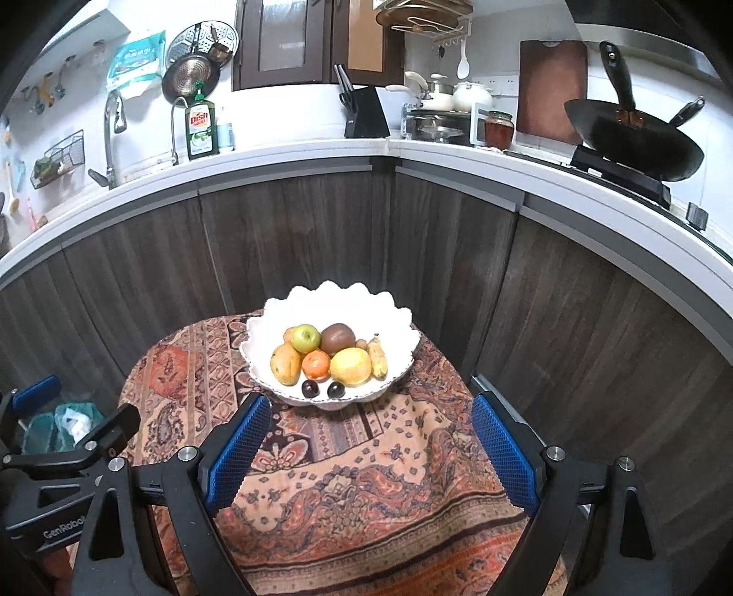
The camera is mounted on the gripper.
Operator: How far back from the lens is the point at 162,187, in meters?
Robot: Depth: 0.406 m.
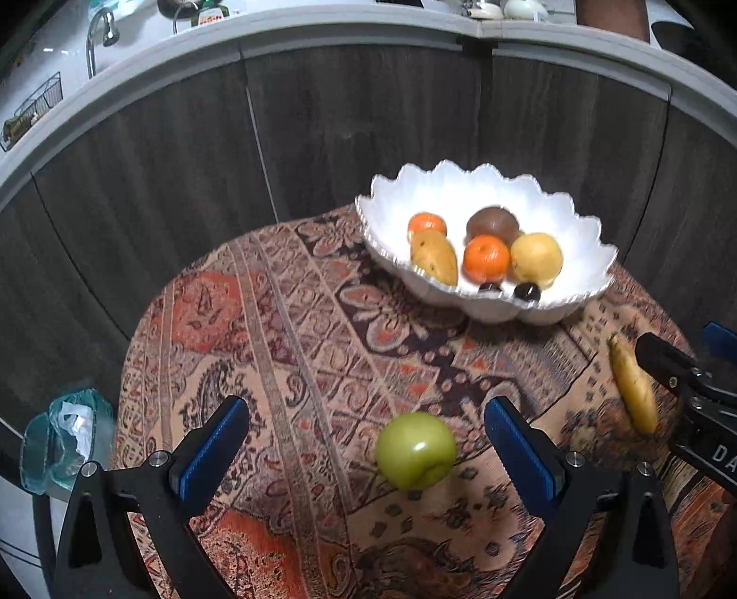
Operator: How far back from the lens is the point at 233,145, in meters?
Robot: Depth: 0.364 m.
